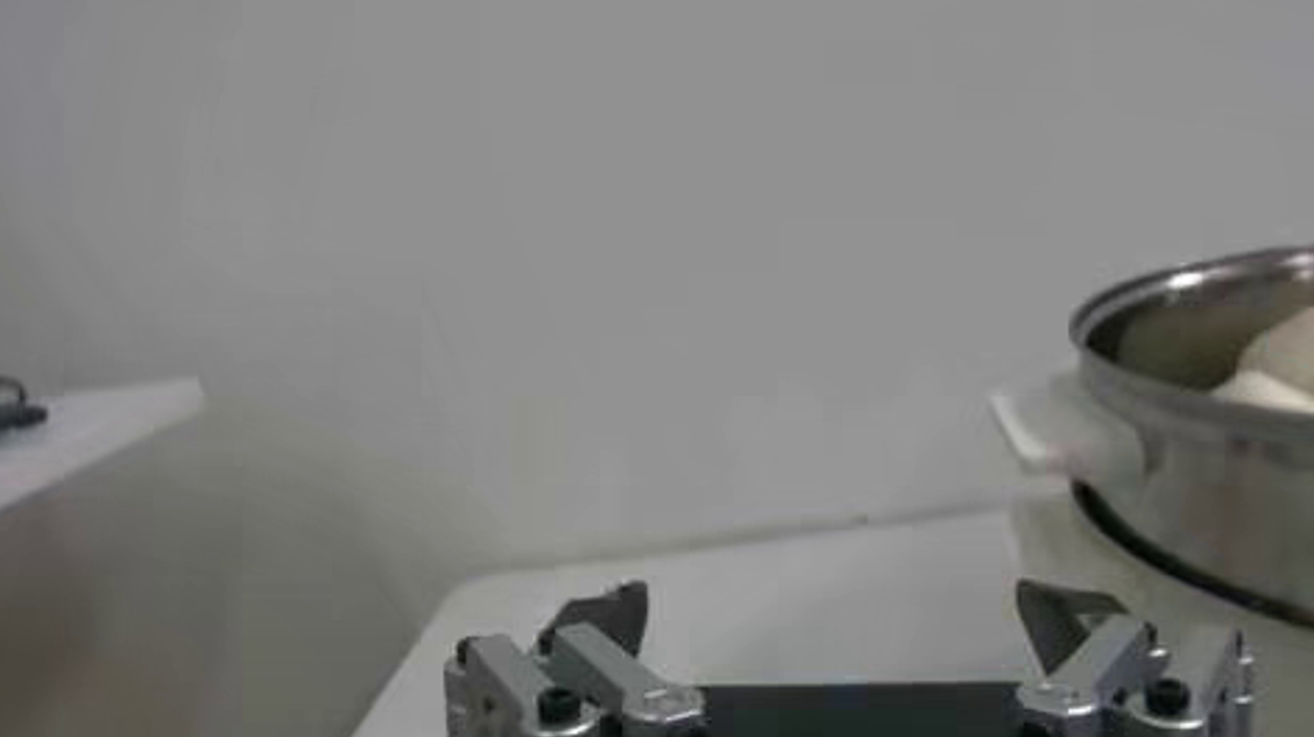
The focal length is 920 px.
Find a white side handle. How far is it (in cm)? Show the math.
Pixel: (1072, 439)
Opposite edges: (1014, 449), (1122, 419)
Apparent size = √((1122 - 1014)² + (449 - 419)²) = 112 px
Real size ≈ 4.1 cm
Distance from the camera = focal length × real size / apparent size = 920 × 4.1 / 112 = 33.7 cm
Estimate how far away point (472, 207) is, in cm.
67.2
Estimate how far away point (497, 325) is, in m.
0.696
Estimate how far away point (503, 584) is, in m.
0.727
